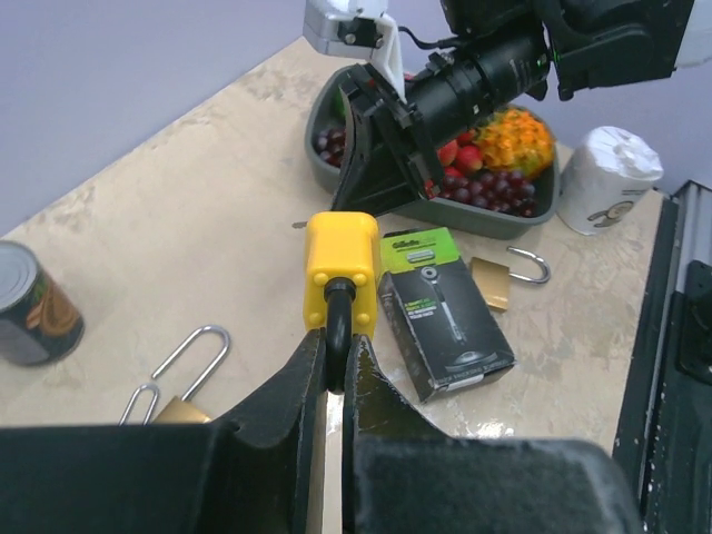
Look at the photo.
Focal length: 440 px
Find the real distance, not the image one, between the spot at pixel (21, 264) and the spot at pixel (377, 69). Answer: Just about 13.0 inches.
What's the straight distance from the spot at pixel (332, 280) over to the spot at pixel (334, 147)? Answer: They're about 18.6 inches apart.
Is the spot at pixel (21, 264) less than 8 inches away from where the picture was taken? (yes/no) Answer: no
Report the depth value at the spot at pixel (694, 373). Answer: It's roughly 20.5 inches from the lens.
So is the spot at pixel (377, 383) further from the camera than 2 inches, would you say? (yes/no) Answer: yes
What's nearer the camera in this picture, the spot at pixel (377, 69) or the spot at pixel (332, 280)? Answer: The nearer one is the spot at pixel (332, 280).
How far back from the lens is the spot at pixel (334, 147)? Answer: About 23.0 inches.
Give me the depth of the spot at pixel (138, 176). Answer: Around 22.4 inches.
